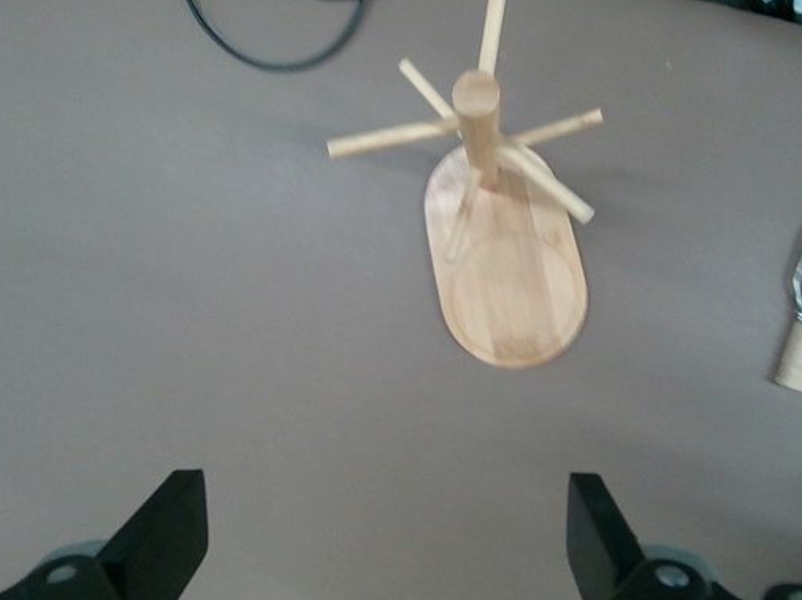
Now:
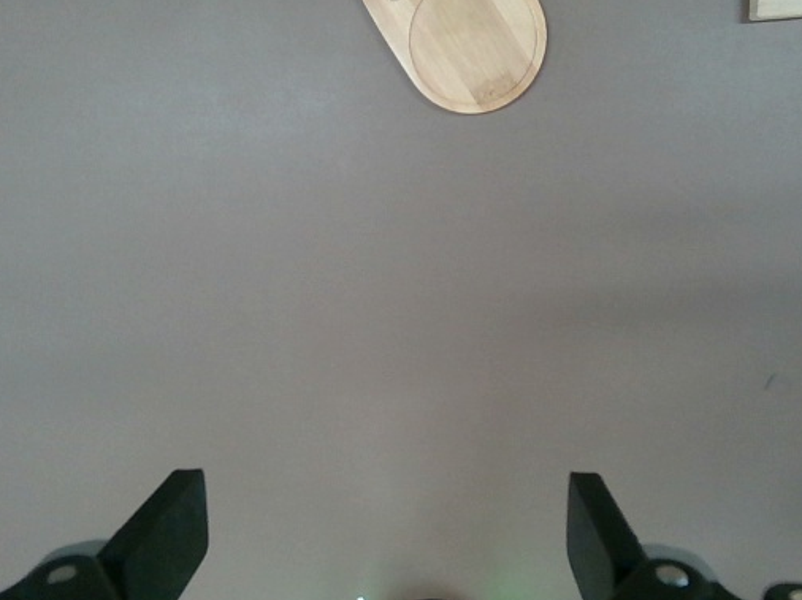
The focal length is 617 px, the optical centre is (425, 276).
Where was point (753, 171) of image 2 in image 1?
[735, 525]
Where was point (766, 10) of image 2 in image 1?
[794, 381]
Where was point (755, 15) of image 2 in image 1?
[782, 380]
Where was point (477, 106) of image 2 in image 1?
[493, 357]
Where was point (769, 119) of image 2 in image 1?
[766, 481]
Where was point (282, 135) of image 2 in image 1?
[303, 305]
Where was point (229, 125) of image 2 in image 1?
[257, 275]
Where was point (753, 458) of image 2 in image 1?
out of view
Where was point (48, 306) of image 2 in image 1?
[13, 365]
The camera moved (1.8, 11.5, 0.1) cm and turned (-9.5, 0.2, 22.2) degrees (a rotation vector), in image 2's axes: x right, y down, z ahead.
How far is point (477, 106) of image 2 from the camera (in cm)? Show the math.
Same point in image 1: (493, 357)
Lens distortion: small
Without the rotation = (493, 357) rotated by (9.5, -0.2, -22.2) degrees = (496, 226)
Shift in y = 226 − 106 = 120 px
Pixels from centre = 226 − 276 = -50 px
Depth = (focal length × move down − pixels from centre × move ahead) / shift = (617 × 11.5 − (-50) × 0.1) / 120 = (7095.5 − (-5)) / 120 = 7100.5 / 120 = 59.2 cm
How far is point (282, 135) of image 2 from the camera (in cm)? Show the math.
Same point in image 1: (303, 305)
Lens distortion: small
Without the rotation = (303, 305) rotated by (9.5, -0.2, -22.2) degrees = (301, 249)
Shift in y = 249 − 135 = 114 px
Pixels from centre = 249 − 276 = -27 px
Depth = (focal length × move down − pixels from centre × move ahead) / shift = (617 × 11.5 − (-27) × 0.1) / 114 = (7095.5 − (-2.7)) / 114 = 7098.2 / 114 = 62.3 cm
